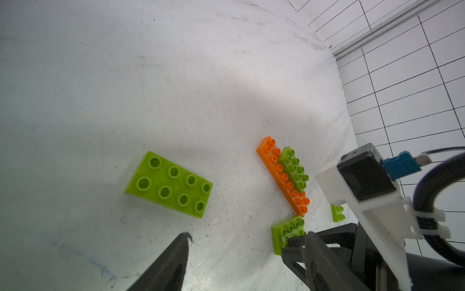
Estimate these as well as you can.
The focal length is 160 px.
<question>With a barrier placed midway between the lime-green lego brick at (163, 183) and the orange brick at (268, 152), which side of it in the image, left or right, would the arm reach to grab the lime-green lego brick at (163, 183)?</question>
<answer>left</answer>
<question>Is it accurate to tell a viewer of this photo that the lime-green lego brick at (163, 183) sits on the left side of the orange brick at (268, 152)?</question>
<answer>yes</answer>
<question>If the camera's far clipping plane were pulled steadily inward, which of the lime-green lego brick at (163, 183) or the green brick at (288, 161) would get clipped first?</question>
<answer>the green brick</answer>
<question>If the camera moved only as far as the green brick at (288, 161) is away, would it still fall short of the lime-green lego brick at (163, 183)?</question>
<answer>no</answer>
